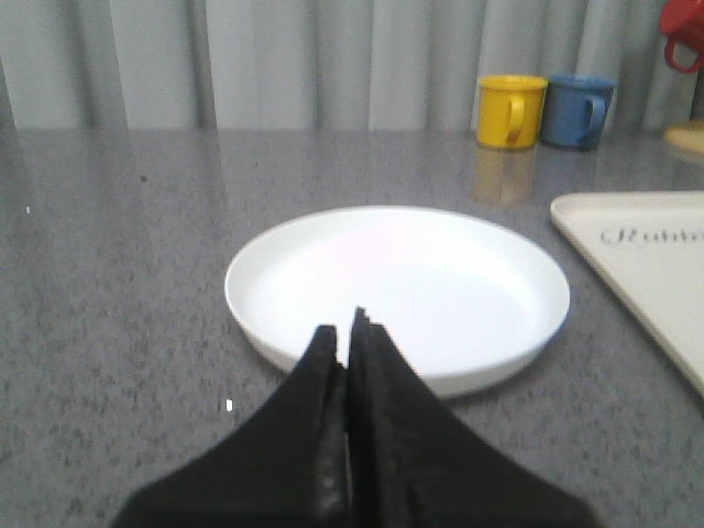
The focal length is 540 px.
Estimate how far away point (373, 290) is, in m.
0.323
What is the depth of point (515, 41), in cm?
66.0
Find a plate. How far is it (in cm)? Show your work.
Location: (470, 299)
Endpoints: (229, 267), (560, 323)
Size in pixels = √((560 − 229)² + (323 − 267)²) = 336 px
Real size ≈ 17.5 cm
Distance = focal length × real size / size in pixels = 540 × 17.5 / 336 = 28.1 cm
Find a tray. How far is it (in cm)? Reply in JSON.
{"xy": [641, 239], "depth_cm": 38.2}
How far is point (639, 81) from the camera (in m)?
0.696
